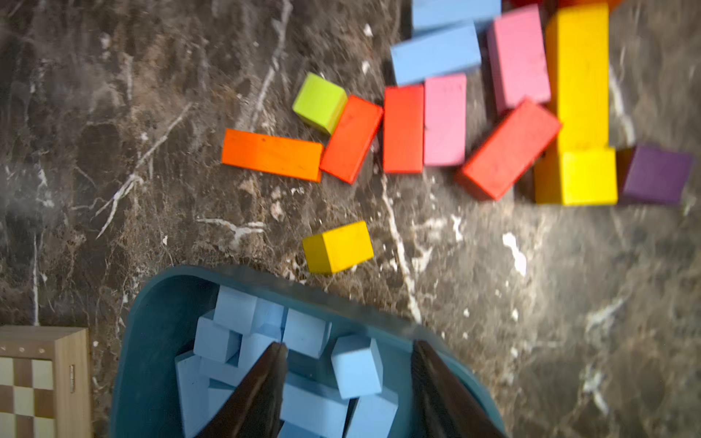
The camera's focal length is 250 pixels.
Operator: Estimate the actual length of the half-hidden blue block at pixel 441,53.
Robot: 60 mm
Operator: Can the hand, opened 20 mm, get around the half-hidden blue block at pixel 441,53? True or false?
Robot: False
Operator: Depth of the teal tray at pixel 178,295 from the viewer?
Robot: 196 mm
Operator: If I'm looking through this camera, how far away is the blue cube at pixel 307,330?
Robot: 180 mm
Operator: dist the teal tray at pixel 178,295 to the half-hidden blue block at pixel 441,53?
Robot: 267 mm
